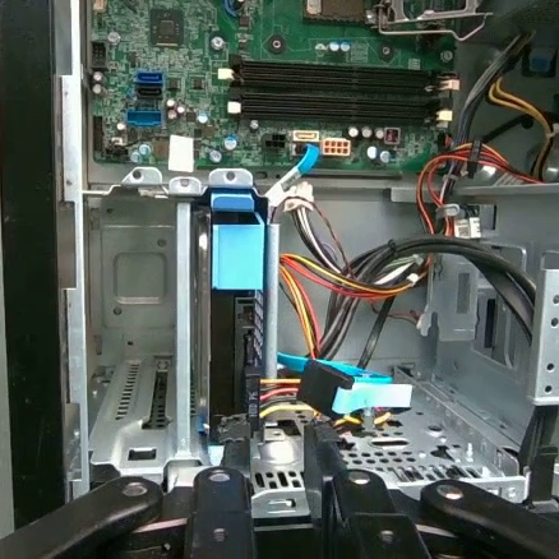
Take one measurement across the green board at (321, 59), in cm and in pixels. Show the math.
True size ≈ 23.4 cm
Edges: (106, 59), (452, 59)
Size in pixels = 452 - 106 = 346 px
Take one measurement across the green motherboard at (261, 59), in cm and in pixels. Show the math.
True size ≈ 24.5 cm
Edges: (88, 59), (453, 59)
Size in pixels = 453 - 88 = 365 px
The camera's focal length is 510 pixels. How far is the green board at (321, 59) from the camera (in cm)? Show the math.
Distance from the camera = focal length × true size / size in pixels = 510 × 23.4 / 346 = 34.5 cm
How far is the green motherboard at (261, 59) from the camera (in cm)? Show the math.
Distance from the camera = focal length × true size / size in pixels = 510 × 24.5 / 365 = 34.2 cm
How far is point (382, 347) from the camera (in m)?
0.382
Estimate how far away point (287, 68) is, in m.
0.333
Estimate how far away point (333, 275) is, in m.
0.301
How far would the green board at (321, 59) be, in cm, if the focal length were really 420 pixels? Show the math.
Distance from the camera = focal length × true size / size in pixels = 420 × 23.4 / 346 = 28.4 cm
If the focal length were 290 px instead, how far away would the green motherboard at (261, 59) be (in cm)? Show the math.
Distance from the camera = focal length × true size / size in pixels = 290 × 24.5 / 365 = 19.5 cm
